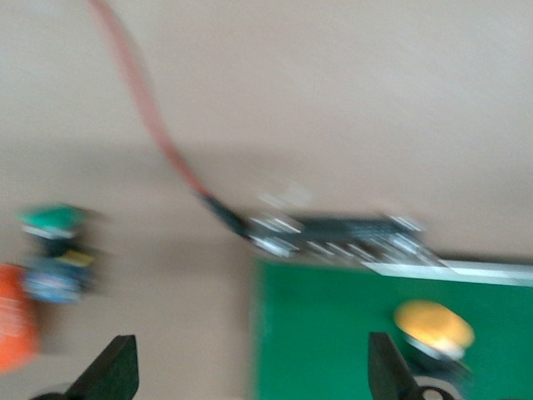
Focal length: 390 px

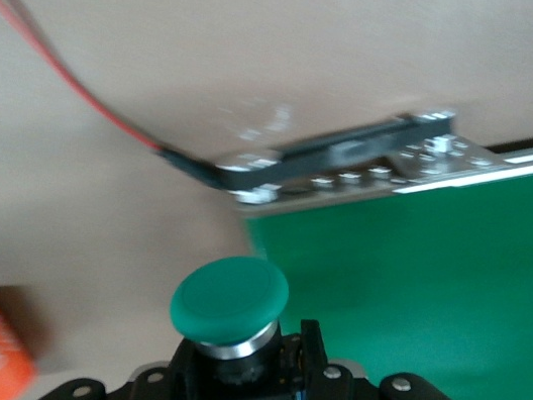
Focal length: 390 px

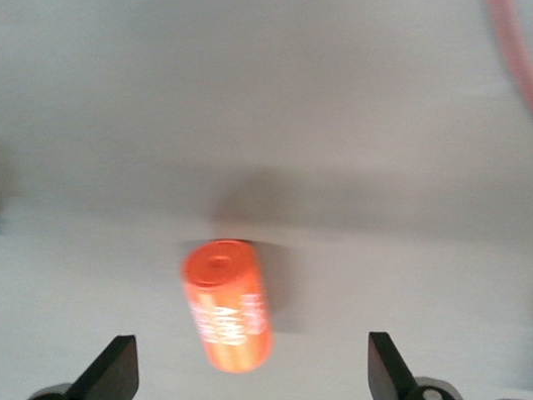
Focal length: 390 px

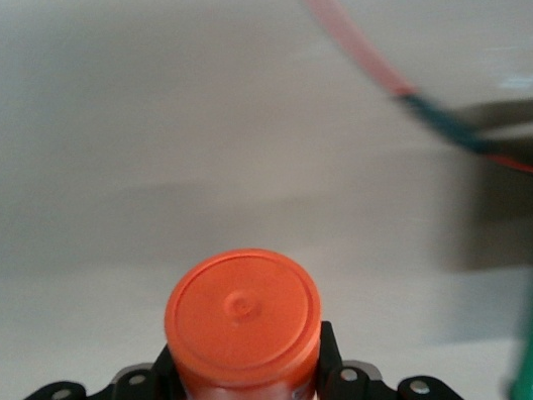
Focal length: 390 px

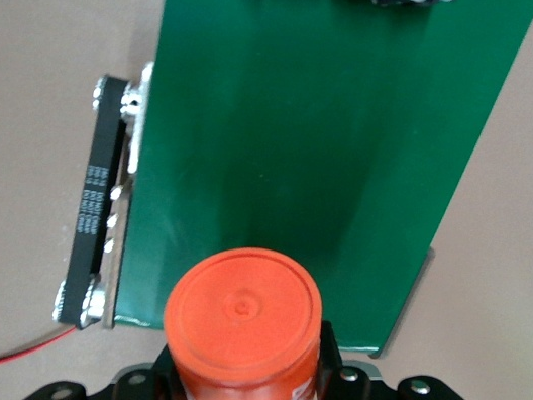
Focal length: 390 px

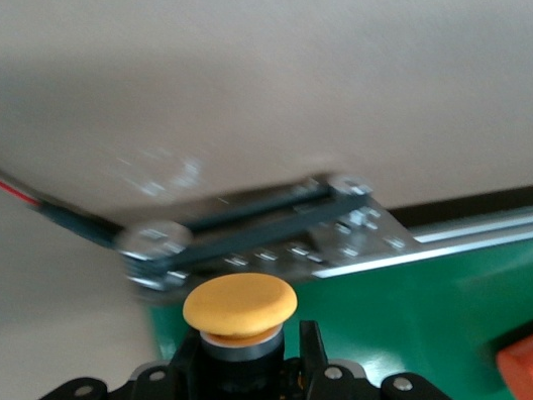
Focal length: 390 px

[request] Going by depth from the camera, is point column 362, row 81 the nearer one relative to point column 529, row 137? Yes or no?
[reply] Yes
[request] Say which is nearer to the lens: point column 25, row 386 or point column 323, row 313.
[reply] Point column 323, row 313
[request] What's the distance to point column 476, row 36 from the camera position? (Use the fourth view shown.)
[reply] 0.177 m
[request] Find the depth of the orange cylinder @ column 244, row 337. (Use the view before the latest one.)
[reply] 0.111 m
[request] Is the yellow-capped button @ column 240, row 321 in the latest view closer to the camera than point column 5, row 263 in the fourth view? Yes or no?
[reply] Yes
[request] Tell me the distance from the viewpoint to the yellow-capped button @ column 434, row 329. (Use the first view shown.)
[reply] 0.267 m
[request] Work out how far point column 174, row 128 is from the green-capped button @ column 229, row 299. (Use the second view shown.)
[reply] 0.150 m
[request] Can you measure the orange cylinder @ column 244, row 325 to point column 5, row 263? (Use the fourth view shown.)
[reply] 0.215 m
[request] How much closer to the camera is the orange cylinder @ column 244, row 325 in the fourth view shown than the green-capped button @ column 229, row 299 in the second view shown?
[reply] 0.021 m
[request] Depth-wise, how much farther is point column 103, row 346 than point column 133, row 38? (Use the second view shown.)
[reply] 0.090 m
